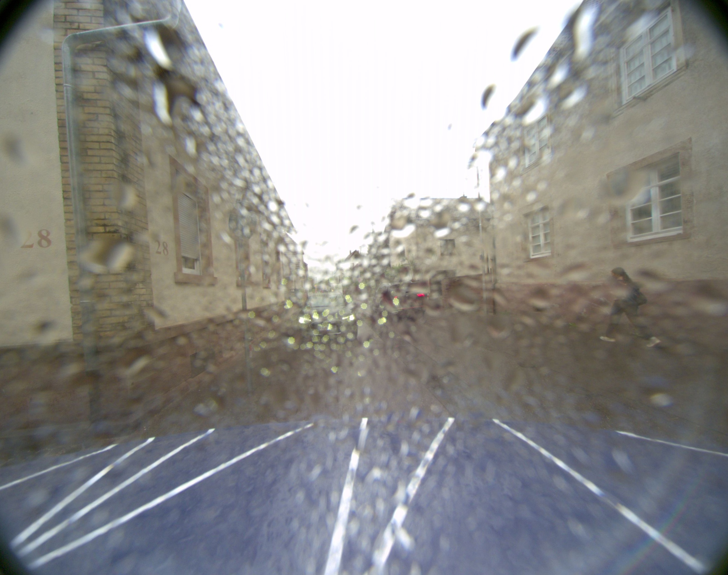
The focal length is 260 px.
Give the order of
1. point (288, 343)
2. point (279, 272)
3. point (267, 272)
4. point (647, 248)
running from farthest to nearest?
point (279, 272)
point (267, 272)
point (288, 343)
point (647, 248)

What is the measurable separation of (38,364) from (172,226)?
2357 mm

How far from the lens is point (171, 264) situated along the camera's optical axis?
4.06 metres

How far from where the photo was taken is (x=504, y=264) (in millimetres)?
9645

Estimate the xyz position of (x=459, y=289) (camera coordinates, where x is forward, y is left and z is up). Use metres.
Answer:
(12.76, -4.71, 0.02)

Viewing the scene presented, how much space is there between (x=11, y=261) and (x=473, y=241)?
23.0 m

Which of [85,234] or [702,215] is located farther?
[702,215]

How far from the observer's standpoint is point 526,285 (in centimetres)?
856

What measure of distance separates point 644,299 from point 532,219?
4.42 meters

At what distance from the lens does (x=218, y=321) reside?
5647mm

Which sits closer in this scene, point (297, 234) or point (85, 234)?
point (85, 234)

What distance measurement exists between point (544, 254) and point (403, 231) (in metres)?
16.4

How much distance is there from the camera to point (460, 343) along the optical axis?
6746 mm

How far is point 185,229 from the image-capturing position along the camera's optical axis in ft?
16.0

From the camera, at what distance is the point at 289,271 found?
25.4 m

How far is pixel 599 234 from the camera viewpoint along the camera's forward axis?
6047mm

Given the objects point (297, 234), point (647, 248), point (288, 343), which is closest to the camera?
point (647, 248)

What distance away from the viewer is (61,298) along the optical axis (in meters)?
2.81

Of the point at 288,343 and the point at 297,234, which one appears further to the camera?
the point at 297,234

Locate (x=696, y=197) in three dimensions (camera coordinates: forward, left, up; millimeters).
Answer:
(4395, -5694, 1601)

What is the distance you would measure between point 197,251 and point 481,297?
10499mm

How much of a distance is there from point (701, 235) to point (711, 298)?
1.07 metres

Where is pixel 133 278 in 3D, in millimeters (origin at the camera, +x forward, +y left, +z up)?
(3228, 2930, 154)
